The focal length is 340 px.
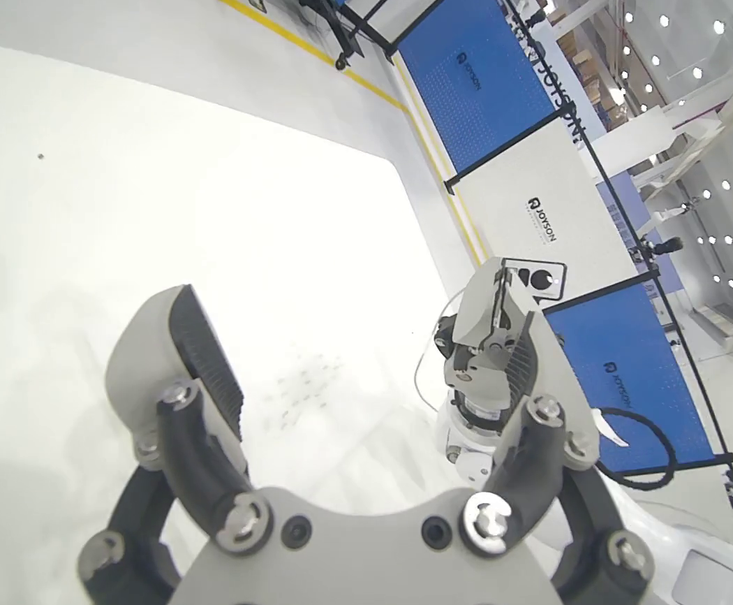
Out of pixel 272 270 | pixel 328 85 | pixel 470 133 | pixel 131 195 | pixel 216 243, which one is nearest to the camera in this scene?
pixel 131 195

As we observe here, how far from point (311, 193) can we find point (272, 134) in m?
0.09

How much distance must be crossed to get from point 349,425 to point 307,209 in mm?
270

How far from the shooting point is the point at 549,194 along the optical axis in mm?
2522

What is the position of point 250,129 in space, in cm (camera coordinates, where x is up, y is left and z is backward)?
(21.0, 14.2, -40.1)

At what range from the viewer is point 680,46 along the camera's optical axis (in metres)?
4.17

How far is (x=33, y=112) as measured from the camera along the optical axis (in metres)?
0.23

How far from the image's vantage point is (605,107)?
5.11m

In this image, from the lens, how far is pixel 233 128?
1.246 feet

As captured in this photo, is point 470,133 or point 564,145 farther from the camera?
point 470,133

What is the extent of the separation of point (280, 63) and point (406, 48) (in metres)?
1.89

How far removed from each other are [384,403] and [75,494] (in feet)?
1.00

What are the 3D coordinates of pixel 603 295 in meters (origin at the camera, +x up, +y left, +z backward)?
(0.049, -1.776, -2.416)

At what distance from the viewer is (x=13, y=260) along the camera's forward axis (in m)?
0.20

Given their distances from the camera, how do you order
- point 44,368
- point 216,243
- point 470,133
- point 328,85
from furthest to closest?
point 470,133 > point 328,85 > point 216,243 > point 44,368

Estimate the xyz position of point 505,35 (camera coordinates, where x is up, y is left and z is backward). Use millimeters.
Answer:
(2119, -1106, -2519)

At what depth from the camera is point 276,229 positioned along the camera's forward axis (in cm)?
38.2

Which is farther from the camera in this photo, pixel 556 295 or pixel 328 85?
pixel 328 85

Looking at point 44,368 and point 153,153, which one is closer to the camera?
point 44,368

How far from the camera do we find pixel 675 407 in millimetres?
2238

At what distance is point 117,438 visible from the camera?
8.41 inches

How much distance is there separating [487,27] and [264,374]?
3.42 metres

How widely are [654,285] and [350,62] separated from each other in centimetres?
275.6
